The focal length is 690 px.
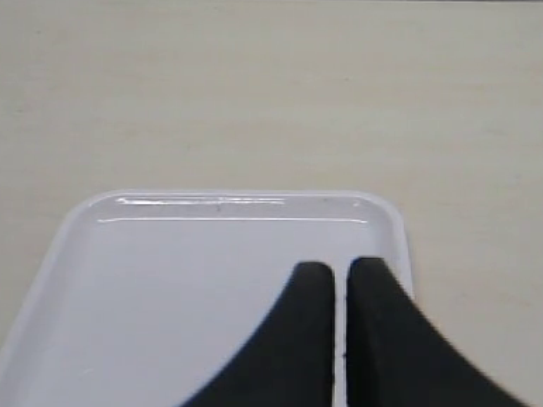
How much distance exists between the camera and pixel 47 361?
1.181 ft

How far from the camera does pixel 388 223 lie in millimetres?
415

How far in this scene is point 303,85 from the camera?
1.834 feet

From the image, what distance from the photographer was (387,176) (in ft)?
1.514

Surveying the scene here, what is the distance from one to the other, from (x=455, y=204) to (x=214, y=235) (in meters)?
0.153

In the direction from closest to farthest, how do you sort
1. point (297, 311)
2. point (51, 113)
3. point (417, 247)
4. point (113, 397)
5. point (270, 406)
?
point (270, 406) → point (297, 311) → point (113, 397) → point (417, 247) → point (51, 113)

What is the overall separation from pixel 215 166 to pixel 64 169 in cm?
10.2

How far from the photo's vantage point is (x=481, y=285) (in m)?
0.384

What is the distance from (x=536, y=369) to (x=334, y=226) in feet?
0.467

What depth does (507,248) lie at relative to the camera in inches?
15.97

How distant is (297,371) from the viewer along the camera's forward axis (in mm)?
80

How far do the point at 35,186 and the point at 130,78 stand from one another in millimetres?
147

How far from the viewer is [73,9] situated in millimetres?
687

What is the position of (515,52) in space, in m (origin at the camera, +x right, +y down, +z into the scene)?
(0.215, -0.132, 0.592)

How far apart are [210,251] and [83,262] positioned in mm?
72

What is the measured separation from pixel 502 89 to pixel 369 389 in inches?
19.90

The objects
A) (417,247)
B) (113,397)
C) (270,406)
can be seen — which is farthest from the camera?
(417,247)

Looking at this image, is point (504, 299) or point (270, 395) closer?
point (270, 395)

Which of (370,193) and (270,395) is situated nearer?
(270,395)

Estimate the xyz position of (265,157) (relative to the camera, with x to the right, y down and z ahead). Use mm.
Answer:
(-4, -32, 484)

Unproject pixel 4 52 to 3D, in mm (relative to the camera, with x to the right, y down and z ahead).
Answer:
(-232, -132, 618)

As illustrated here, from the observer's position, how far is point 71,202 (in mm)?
454

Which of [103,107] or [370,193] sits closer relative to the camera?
[370,193]
